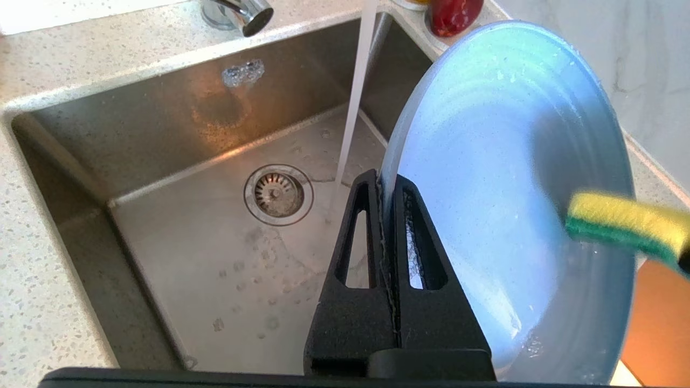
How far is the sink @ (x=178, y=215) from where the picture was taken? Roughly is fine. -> 20 inches
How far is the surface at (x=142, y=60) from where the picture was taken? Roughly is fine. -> 15 inches
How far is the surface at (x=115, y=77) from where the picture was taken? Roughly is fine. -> 15 inches
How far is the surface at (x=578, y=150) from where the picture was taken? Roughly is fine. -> 8 inches
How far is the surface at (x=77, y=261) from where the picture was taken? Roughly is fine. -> 12 inches
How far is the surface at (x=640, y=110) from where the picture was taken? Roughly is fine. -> 16 inches
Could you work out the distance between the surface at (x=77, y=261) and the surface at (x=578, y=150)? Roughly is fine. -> 15 inches
